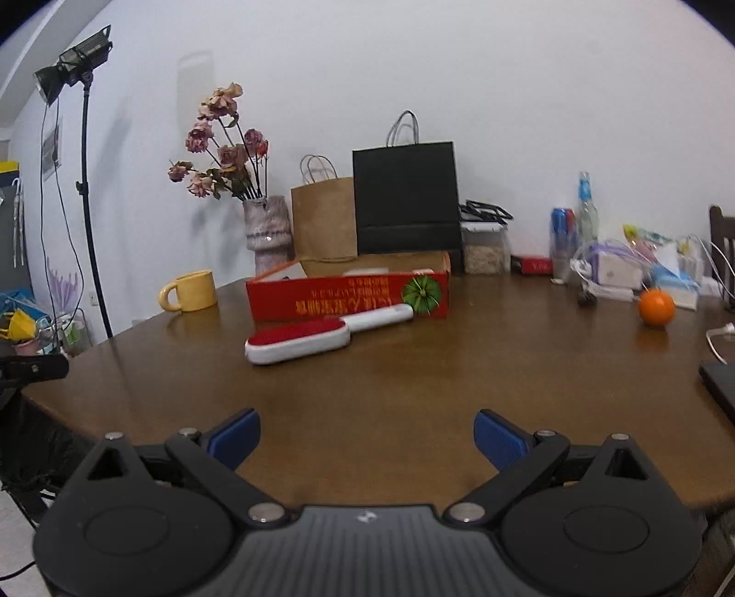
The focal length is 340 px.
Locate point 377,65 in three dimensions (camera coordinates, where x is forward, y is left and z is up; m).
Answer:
(0.736, -0.024, 0.737)

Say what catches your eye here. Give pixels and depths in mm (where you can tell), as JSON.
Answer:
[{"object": "brown table", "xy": [414, 381], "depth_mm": 330}, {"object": "orange", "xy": [657, 308], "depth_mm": 369}, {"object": "light stand", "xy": [84, 193]}, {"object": "red cardboard box", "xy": [349, 296], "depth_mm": 509}, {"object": "yellow mug", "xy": [191, 290], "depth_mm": 681}]

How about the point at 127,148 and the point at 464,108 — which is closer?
the point at 464,108

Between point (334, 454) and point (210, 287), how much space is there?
0.613m

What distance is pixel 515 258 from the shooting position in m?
0.771

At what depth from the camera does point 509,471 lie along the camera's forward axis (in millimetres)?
70

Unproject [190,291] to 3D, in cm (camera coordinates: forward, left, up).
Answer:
(68.1, 39.3, 8.8)

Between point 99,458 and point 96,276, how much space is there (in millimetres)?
1186

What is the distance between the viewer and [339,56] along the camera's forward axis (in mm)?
747

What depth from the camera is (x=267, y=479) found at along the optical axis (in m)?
0.215

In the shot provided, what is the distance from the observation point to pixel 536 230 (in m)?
0.791

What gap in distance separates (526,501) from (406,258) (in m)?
0.655

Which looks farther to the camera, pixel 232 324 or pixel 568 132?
pixel 568 132

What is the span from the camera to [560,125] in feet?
2.181

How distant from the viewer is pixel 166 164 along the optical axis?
3.349ft

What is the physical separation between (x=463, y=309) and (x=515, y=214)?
1.446 feet

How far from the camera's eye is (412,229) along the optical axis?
77.8 centimetres
